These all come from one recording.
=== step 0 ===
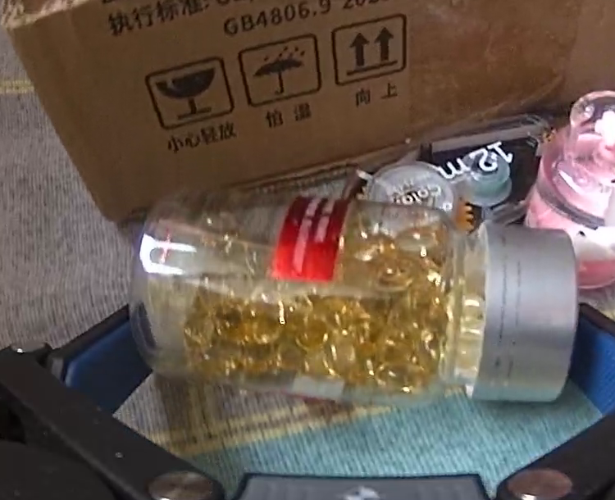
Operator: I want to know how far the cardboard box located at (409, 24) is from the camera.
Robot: Approximately 14.9 cm.
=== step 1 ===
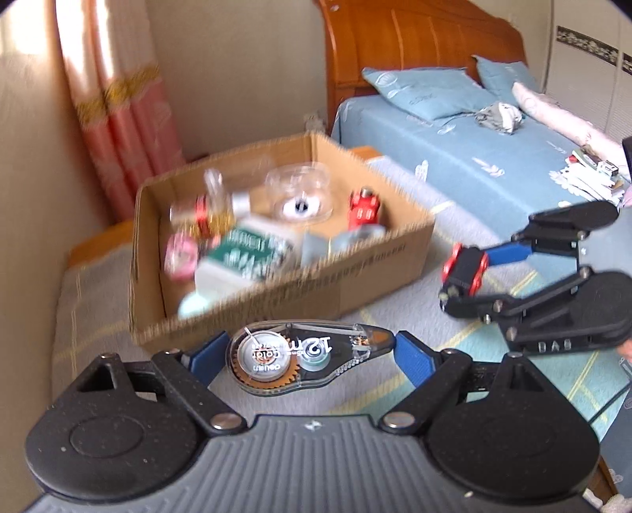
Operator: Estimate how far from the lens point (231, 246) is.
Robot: Estimated at 22.9 cm.
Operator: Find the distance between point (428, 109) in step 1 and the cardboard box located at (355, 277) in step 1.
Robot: Around 102.5 cm, point to point.
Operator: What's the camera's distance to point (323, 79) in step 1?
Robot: 123.2 cm or so.
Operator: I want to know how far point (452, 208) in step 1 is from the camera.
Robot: It's roughly 37.8 cm from the lens.
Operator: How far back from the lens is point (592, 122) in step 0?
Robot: Depth: 12.8 cm.
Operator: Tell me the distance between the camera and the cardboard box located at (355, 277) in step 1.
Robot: 22.8 cm, roughly.
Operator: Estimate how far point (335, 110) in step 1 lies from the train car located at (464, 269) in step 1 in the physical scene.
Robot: 122.4 cm or so.
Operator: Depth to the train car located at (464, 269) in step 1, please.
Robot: It's 19.8 cm away.
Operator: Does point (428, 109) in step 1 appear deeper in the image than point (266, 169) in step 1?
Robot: Yes
